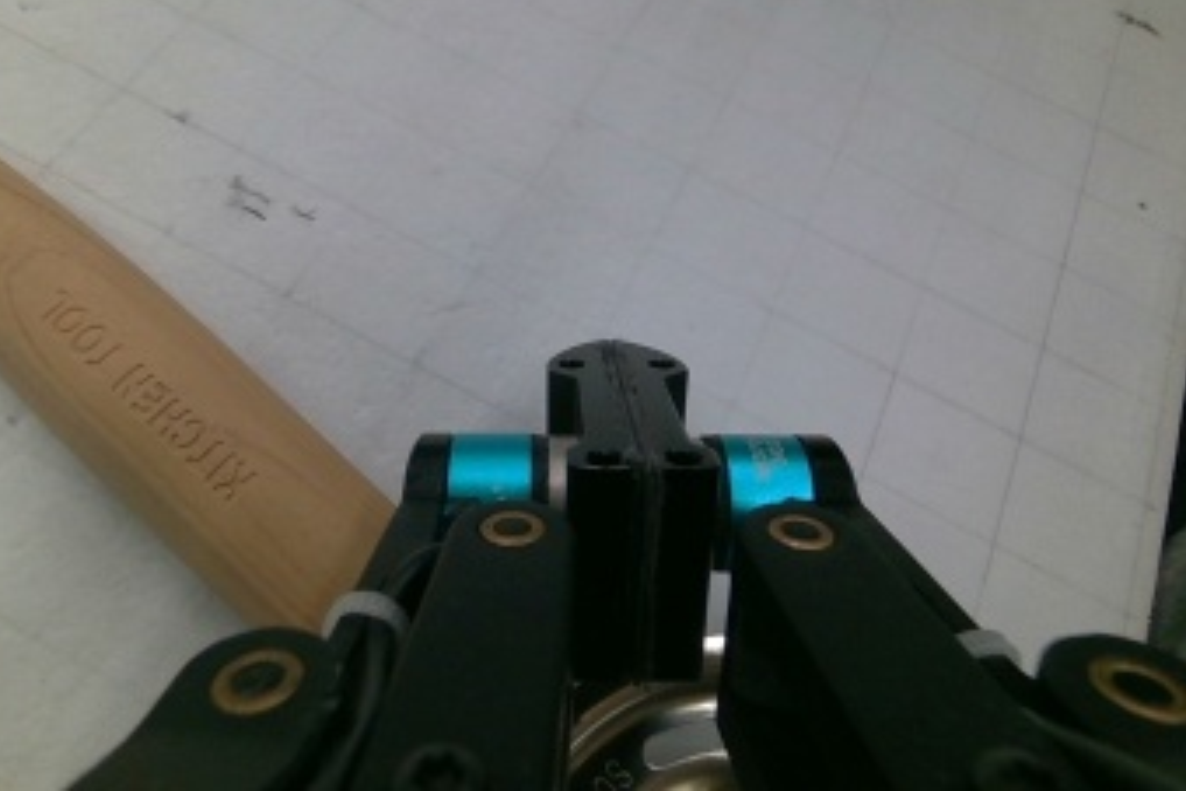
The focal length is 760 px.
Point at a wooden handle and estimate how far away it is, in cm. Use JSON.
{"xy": [260, 502], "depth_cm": 9.8}
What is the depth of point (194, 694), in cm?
5.2
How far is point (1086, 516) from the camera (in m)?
0.127
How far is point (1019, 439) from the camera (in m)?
0.130
